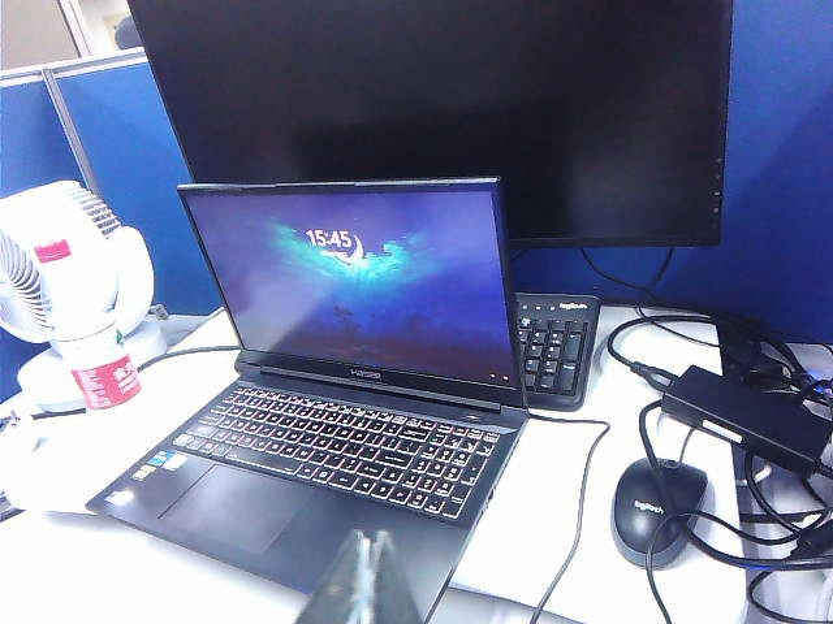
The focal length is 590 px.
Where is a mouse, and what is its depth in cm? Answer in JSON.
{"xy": [638, 514], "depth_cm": 43.2}
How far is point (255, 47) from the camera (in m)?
0.639
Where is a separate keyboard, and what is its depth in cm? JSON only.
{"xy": [556, 324], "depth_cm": 66.0}
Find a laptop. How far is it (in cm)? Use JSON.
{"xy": [371, 416], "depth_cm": 61.3}
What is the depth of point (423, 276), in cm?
54.2
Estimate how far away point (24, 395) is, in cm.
90.4
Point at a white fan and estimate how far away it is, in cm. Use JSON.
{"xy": [54, 302], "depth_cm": 63.3}
